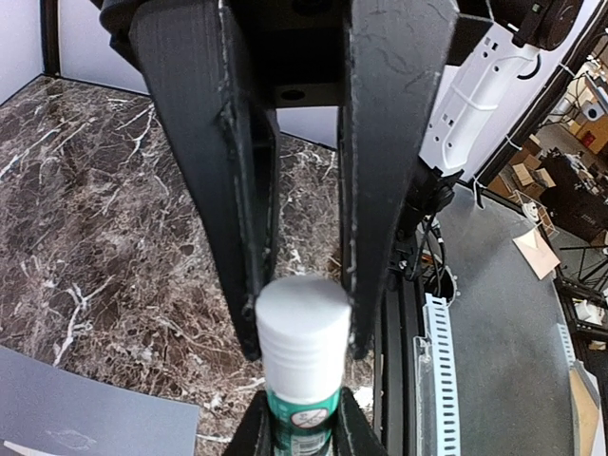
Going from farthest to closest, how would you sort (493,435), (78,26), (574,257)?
1. (574,257)
2. (78,26)
3. (493,435)

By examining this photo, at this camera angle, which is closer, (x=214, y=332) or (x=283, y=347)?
(x=283, y=347)

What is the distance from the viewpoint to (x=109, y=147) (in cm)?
42.6

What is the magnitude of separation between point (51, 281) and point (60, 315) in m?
0.043

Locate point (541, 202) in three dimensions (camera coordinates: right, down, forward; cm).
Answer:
(255.1, -27.7, 271.5)

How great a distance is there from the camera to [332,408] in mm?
74

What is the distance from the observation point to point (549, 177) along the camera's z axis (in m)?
2.669

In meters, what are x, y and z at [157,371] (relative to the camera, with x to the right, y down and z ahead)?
(-0.134, 0.137, 0.274)

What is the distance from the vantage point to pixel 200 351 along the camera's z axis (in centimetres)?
30.1

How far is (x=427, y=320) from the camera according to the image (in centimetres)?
40.7

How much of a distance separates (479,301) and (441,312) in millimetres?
97

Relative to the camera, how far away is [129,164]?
418mm

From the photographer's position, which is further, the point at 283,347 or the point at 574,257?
the point at 574,257

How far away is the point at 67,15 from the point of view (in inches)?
18.16

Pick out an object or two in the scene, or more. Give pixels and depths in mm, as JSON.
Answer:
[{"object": "glue stick", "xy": [302, 351], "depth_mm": 60}]

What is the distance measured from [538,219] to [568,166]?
288.3cm

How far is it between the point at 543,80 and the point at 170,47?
70.9cm

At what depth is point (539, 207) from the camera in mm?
2363
